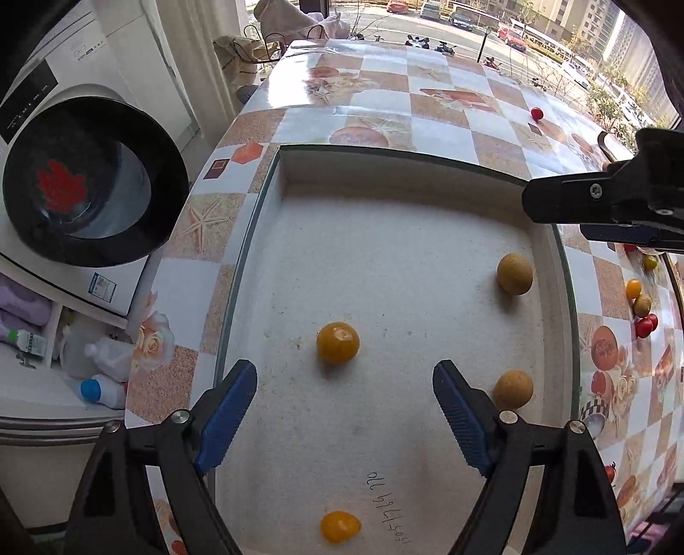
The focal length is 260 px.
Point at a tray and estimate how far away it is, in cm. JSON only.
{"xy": [390, 243], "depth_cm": 17.0}
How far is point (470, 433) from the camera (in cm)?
7.1
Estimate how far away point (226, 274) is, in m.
0.168
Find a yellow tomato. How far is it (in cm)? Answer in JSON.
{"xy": [338, 342], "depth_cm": 13.2}
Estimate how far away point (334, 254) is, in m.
0.168
